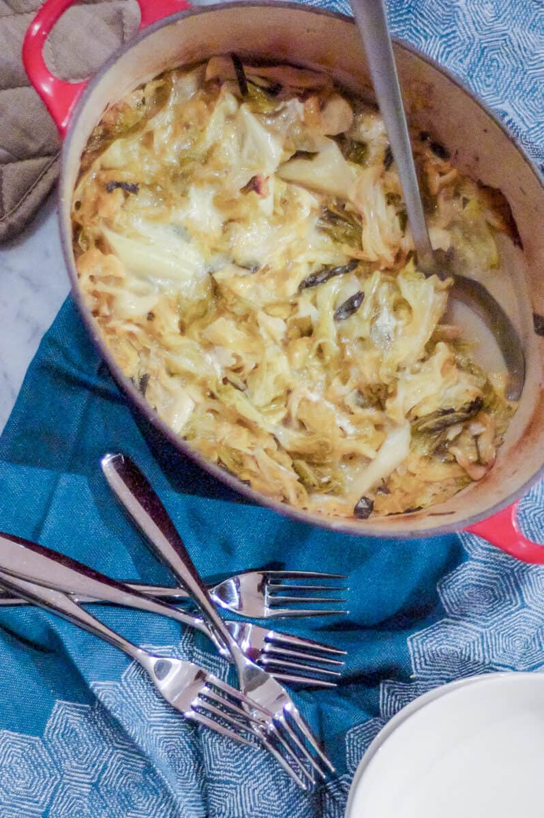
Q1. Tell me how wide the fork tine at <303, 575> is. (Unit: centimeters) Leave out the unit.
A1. 0.4

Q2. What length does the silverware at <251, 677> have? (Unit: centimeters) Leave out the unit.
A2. 19.5

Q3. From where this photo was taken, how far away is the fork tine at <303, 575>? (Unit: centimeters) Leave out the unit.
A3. 57.2

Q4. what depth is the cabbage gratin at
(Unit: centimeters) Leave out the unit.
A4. 54.8

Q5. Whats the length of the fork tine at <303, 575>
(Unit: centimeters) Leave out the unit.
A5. 4.4

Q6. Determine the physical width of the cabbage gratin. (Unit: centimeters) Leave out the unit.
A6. 19.1

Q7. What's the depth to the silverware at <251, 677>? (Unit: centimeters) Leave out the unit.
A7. 56.0

